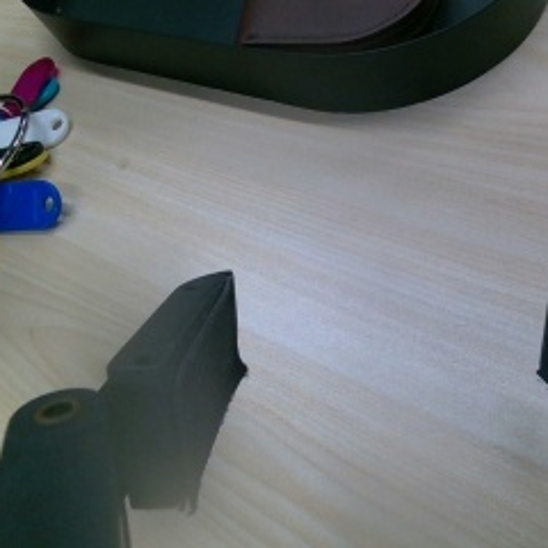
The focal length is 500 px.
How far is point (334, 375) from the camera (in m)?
0.158
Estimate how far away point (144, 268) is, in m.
0.195
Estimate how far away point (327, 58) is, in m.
0.181
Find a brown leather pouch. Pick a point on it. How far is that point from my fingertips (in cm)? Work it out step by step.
Where the fingertips would meet: pixel (385, 302), depth ≈ 11.2 cm
Brown leather pouch: pixel (325, 26), depth ≈ 19.1 cm
Ahead = object depth - fingertip depth = 19.1 - 11.2 = 7.9 cm
Right of the fingertips ≈ -1.7 cm
Down from the fingertips ≈ -10.2 cm
Total distance = sqrt(ahead^2 + right^2 + down^2) = sqrt(7.9^2 + (-1.7)^2 + (-10.2)^2) = 13.0 cm
